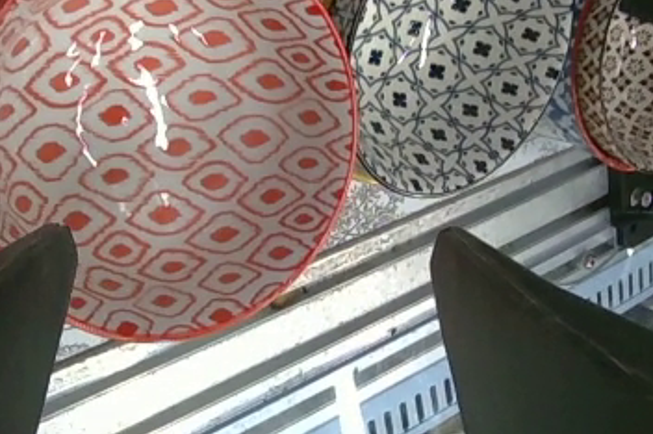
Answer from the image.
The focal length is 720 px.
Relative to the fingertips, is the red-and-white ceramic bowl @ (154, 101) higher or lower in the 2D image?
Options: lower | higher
higher
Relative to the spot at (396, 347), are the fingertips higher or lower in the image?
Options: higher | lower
higher
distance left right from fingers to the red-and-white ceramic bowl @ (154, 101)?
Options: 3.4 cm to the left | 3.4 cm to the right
3.4 cm to the left
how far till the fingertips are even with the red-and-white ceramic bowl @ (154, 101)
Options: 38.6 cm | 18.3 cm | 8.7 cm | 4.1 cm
8.7 cm
